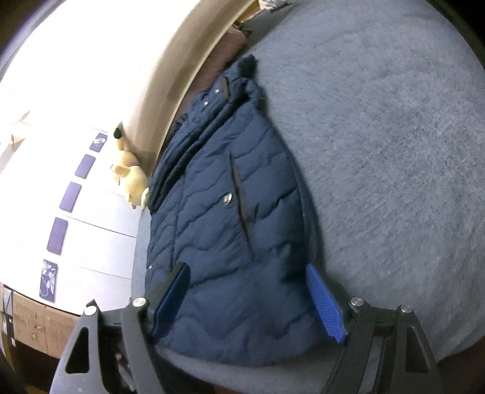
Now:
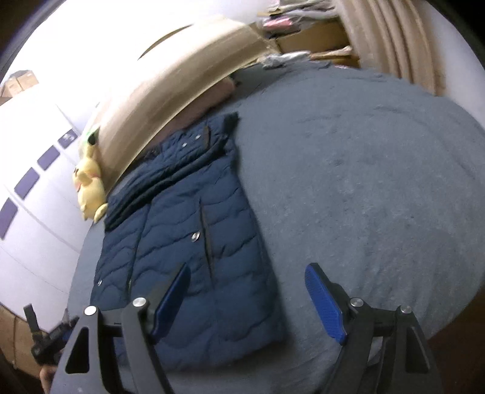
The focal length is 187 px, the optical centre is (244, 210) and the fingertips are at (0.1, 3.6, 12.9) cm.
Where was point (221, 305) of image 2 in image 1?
[260, 286]
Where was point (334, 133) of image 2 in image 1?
[367, 44]
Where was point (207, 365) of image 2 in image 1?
[246, 362]
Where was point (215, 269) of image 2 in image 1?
[251, 237]
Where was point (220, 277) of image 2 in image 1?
[257, 248]
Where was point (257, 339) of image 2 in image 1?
[297, 340]
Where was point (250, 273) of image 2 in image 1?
[289, 243]
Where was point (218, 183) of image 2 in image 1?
[246, 130]
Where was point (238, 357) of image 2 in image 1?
[276, 359]
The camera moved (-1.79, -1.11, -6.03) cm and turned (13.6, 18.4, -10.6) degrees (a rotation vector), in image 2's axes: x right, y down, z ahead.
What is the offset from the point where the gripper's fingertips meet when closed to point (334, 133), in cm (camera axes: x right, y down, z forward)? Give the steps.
Same point in image 1: (367, 44)
Lens distortion: too large to triangulate
Depth by eye ≈ 26.1 cm
Right of the camera ≈ 14.8 cm
Down from the camera ≈ -12.8 cm
From the fingertips = (right, down, depth) - fingertips = (14.8, -12.8, 26.1) - (0.1, 3.6, 12.9) = (14.7, -16.4, 13.2) cm
If I closed now, would that point be between the fingertips? no
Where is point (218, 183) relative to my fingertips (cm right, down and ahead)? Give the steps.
Same point in image 1: (246, 130)
Lens distortion: too large to triangulate
Depth by eye ≈ 30.9 cm
Right of the camera ≈ -4.4 cm
Down from the camera ≈ -4.6 cm
From the fingertips = (right, down, depth) - fingertips = (-4.4, -4.6, 30.9) - (0.1, 3.6, 12.9) = (-4.5, -8.2, 18.0) cm
If I closed now, would that point be between the fingertips? no
